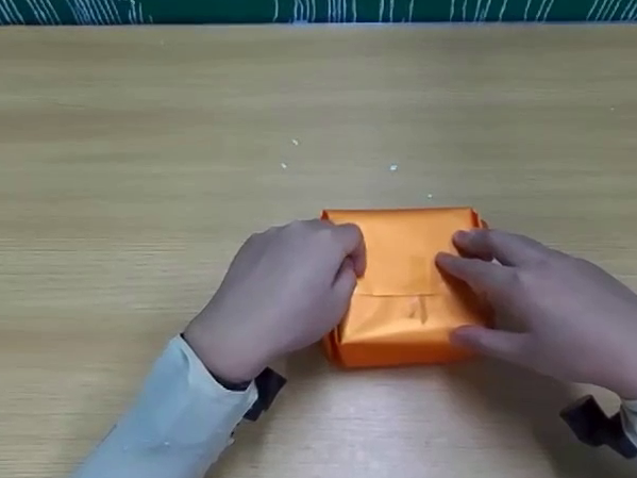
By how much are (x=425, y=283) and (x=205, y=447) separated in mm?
212

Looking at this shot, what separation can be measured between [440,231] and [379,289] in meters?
0.08

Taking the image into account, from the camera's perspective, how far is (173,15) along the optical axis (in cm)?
143.2

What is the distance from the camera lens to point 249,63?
2.145 ft

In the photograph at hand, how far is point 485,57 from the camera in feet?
2.16

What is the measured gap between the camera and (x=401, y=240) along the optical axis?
0.47 meters

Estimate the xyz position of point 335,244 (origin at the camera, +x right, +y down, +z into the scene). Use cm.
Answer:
(1.1, 0.4, 38.5)

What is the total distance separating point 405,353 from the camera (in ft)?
1.44

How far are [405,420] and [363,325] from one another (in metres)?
0.10

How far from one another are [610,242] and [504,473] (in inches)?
9.60

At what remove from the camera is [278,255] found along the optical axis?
1.228 ft

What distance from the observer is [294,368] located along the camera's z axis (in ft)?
1.61

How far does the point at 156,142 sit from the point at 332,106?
0.650ft

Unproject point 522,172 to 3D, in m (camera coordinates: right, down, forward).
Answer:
(0.210, -0.068, 0.584)

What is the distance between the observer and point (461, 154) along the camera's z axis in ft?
1.95

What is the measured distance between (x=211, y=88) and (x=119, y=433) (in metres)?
0.42

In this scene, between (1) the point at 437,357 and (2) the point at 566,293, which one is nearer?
(2) the point at 566,293

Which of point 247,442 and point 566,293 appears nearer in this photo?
point 566,293

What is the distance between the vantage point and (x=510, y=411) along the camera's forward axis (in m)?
0.47

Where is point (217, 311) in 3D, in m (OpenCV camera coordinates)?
(-0.064, 0.046, 0.355)

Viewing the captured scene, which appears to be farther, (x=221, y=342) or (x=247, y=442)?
(x=247, y=442)
